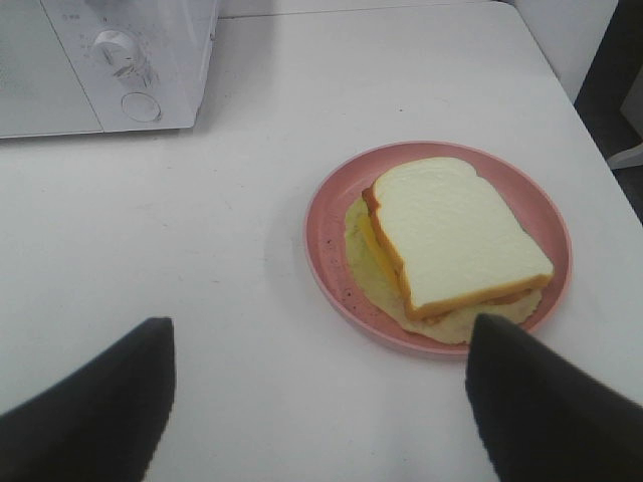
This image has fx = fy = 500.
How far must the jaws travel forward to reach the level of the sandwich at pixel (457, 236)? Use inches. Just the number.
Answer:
9.5
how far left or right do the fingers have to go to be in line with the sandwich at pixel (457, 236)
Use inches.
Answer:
4.2 to the right
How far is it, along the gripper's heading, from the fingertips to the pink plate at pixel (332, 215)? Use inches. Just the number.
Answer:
12.4
